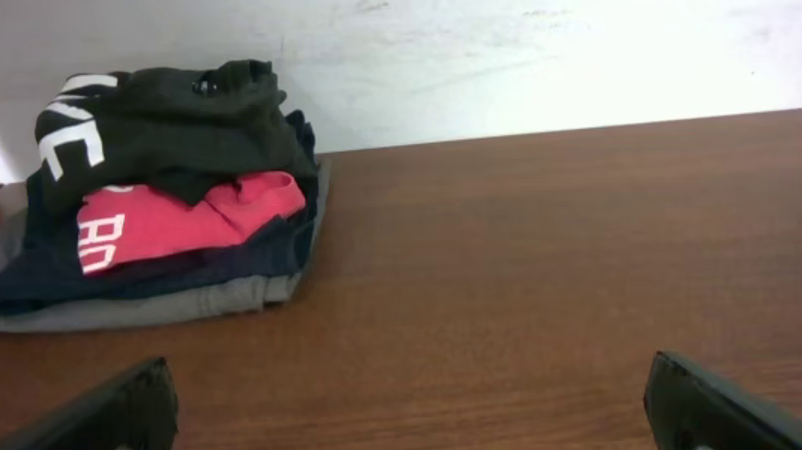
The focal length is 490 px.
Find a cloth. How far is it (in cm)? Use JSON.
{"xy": [140, 224], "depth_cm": 35.9}
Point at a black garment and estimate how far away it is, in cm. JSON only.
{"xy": [188, 129], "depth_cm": 38.2}
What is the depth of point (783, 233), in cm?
39.6
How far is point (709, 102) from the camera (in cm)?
59.9
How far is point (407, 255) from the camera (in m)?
0.416
